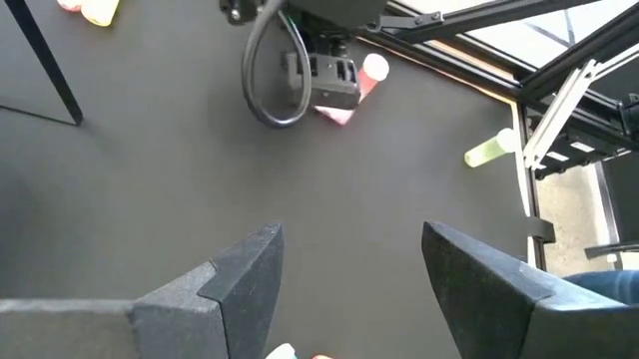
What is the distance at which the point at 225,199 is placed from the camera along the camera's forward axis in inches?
11.61

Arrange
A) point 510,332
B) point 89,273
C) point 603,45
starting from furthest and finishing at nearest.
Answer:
point 603,45 → point 89,273 → point 510,332

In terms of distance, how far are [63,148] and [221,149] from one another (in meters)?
0.125

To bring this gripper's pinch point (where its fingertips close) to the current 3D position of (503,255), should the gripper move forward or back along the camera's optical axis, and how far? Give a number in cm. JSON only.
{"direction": "back", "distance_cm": 3.3}

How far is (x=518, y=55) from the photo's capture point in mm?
502

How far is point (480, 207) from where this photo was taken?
0.401 m

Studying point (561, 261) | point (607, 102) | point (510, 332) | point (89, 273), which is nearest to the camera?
point (510, 332)

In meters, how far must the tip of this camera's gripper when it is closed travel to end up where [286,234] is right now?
0.202

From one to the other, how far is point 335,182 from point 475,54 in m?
0.314

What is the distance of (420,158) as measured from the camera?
39.2 cm

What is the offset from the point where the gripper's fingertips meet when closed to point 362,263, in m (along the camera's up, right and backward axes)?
(-0.062, 0.031, -0.213)

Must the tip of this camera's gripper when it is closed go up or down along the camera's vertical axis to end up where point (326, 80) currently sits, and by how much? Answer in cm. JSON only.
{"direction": "up", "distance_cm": 9.5}

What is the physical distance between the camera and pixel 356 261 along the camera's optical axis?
32.1cm

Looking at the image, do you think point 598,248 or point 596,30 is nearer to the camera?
point 596,30

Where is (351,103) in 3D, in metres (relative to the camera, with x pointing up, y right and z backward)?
(0.062, 0.023, -0.252)

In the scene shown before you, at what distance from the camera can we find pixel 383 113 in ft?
1.292

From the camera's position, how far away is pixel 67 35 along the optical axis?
29.1 centimetres

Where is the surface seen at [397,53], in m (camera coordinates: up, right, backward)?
(0.173, 0.101, -0.430)

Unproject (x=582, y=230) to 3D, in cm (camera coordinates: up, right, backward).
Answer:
(-23.4, 126.8, -155.5)

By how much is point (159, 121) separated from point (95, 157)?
2.37 inches

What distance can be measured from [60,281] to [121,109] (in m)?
0.149

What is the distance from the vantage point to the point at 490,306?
0.225ft

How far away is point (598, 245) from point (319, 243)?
6.099ft

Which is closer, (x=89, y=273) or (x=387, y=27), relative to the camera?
(x=89, y=273)

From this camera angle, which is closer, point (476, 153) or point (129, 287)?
point (129, 287)

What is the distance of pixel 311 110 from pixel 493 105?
290 mm

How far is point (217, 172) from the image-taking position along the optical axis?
30.0 cm
